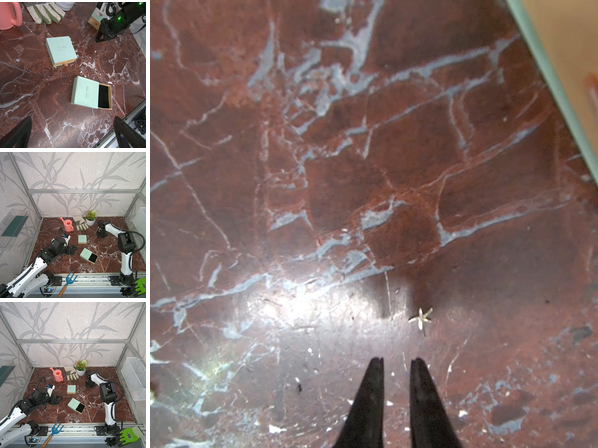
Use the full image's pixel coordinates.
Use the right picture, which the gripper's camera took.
**Question:** At what distance from the camera does the point at column 426, row 403 appear? Tell me briefly.
**Answer:** Somewhere near 0.070 meters.

**Question:** Order the star earring near column 420, row 318 and the point at column 355, row 69 by distance to the camera: which is closest? Answer in a sentence.
**Answer:** The point at column 355, row 69 is closer.

**Question:** I want to know how far the point at column 593, row 414 is from the camera. Answer in a sentence.
**Answer:** That's 0.117 meters.

**Question:** what depth is the point at column 201, row 312 at
Answer in a sentence.
**Answer:** It's 0.119 meters away.

**Question:** Give me the range from the camera to the point at column 447, row 224. Answer in a sentence.
**Answer:** It's 0.096 meters away.

